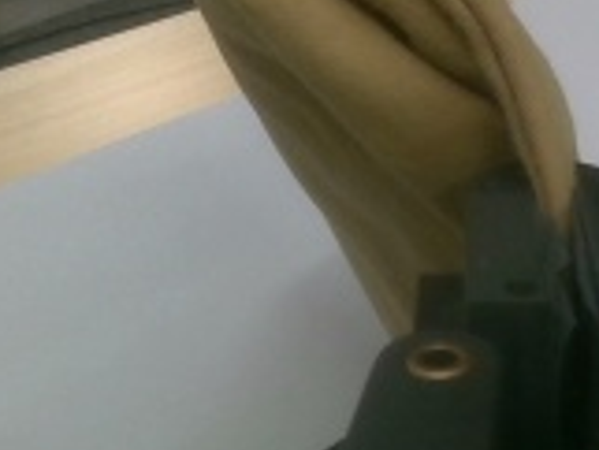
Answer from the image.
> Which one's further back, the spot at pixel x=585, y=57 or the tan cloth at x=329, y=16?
the spot at pixel x=585, y=57
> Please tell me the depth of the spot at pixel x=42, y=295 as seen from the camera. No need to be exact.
approx. 12 inches
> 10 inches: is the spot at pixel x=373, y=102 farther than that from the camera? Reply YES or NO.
NO
